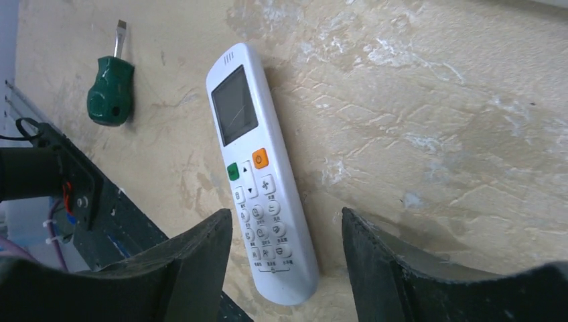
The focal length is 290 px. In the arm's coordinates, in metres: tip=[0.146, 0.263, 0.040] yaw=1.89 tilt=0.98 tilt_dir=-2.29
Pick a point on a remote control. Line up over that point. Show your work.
Remote control: pixel (278, 246)
Where the gripper would land: (285, 216)
Gap right in the image ≈ -0.004 m
Gap up in the image ≈ -0.016 m
Image right, in the arm's axes = (cos(yaw), sin(yaw)) = (cos(1.89), sin(1.89)) = (-0.314, 0.949)
Image up, in the arm's axes = (-sin(yaw), cos(yaw)) = (-0.949, -0.314)
Move = gap right * image right + gap up * image up = -0.004 * (-0.314, 0.949) + (-0.016) * (-0.949, -0.314) = (0.016, 0.001) m
New position = tip + move = (0.146, 0.263) + (0.016, 0.001) = (0.162, 0.264) m
Distance to move = sqrt(0.016^2 + 0.001^2) = 0.016 m
Lined up before the move (within 0.02 m)? 0.016 < 0.02, so yes
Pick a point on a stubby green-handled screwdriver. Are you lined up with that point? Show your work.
Stubby green-handled screwdriver: pixel (109, 96)
Where the gripper would land: (285, 216)
Gap right in the image ≈ -0.185 m
Gap up in the image ≈ 0.083 m
Image right, in the arm's axes = (cos(yaw), sin(yaw)) = (cos(1.89), sin(1.89)) = (-0.314, 0.949)
Image up, in the arm's axes = (-sin(yaw), cos(yaw)) = (-0.949, -0.314)
Move = gap right * image right + gap up * image up = -0.185 * (-0.314, 0.949) + 0.083 * (-0.949, -0.314) = (-0.021, -0.202) m
New position = tip + move = (0.146, 0.263) + (-0.021, -0.202) = (0.125, 0.061) m
Distance to move = sqrt((-0.021)^2 + (-0.202)^2) = 0.203 m
Lined up (within 0.02 m)? 0.203 >= 0.02, so no
